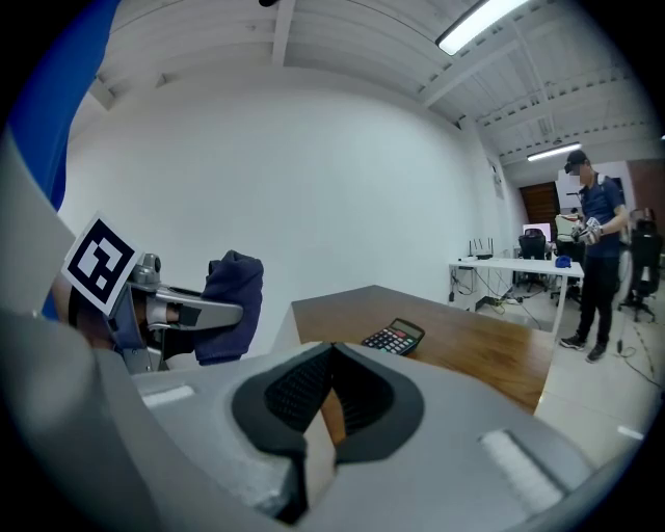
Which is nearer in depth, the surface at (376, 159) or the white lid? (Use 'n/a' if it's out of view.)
n/a
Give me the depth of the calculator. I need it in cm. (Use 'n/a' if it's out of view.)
37.0
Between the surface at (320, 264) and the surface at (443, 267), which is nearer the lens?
surface at (320, 264)
